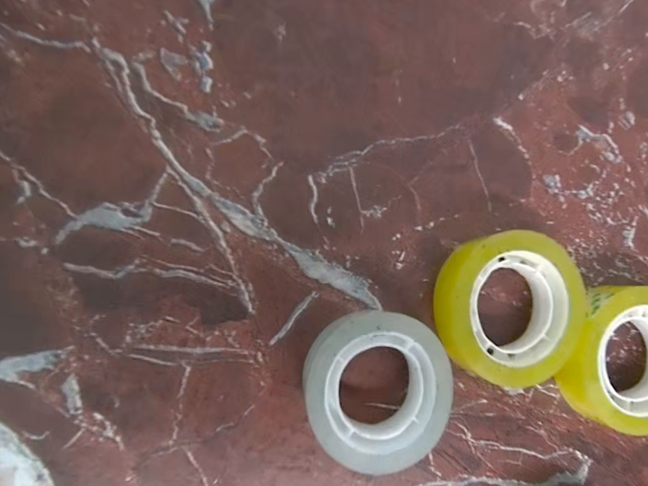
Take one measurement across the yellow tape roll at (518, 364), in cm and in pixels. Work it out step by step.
Physical span ≈ 4.7 cm
Edges: (485, 379), (531, 231)
Span in the image = √((531 - 485)² + (379 - 231)²) = 155 px
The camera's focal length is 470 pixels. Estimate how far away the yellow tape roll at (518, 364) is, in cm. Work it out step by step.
Depth = focal length · physical span / span in the image = 470 · 4.7 / 155 = 14.3 cm
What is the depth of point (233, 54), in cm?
15.3
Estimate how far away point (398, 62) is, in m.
0.163
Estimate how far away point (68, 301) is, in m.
0.143
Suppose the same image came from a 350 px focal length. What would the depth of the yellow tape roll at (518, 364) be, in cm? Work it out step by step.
Depth = focal length · physical span / span in the image = 350 · 4.7 / 155 = 10.6 cm
